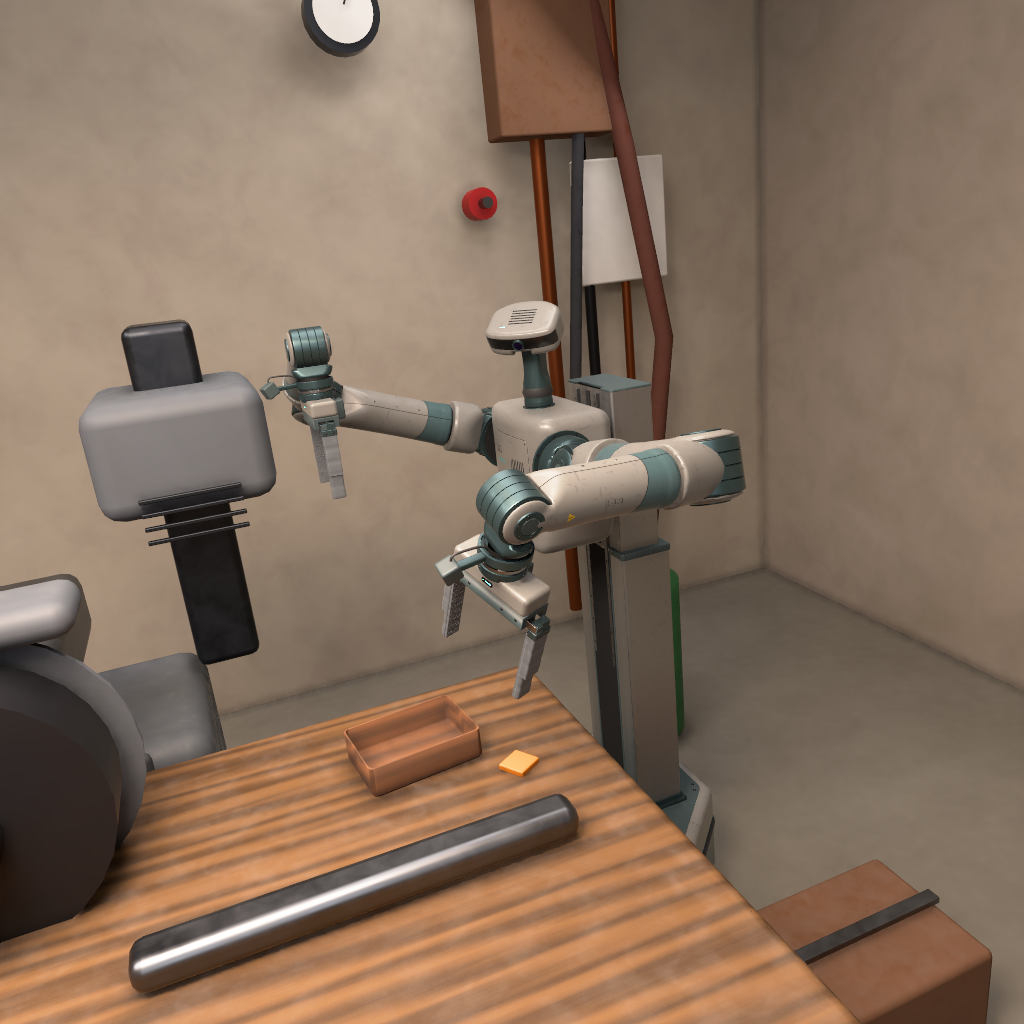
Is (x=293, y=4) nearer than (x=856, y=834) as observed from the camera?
No

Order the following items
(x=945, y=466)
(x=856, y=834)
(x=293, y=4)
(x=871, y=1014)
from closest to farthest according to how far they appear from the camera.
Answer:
(x=871, y=1014) → (x=856, y=834) → (x=293, y=4) → (x=945, y=466)

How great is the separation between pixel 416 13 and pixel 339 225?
754 mm

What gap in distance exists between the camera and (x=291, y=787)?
1.253 metres

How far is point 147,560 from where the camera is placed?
2.937m

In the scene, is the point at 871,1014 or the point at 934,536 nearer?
the point at 871,1014

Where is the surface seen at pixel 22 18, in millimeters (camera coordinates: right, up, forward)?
(-1437, 1448, 2430)

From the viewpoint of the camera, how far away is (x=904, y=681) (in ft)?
9.586

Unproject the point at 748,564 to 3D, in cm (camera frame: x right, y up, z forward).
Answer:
(113.3, -25.1, 396.7)

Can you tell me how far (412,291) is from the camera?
3.051 metres

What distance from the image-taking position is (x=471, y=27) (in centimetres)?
290.0

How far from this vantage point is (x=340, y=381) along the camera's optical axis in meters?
3.034

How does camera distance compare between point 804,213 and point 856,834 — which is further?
point 804,213

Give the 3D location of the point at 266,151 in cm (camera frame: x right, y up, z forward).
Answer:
(-81.7, 120.0, 275.6)

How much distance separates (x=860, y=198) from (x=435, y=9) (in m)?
1.644

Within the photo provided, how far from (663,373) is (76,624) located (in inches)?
93.04

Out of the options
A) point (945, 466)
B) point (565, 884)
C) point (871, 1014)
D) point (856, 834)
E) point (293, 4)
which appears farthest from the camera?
point (945, 466)

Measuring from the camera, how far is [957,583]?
9.686ft

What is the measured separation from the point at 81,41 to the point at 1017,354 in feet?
9.874

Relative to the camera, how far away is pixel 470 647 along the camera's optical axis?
3512mm

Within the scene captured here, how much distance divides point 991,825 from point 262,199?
2897 millimetres

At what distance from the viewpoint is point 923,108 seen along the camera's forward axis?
269.1 cm

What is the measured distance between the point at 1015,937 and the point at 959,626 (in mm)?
1329
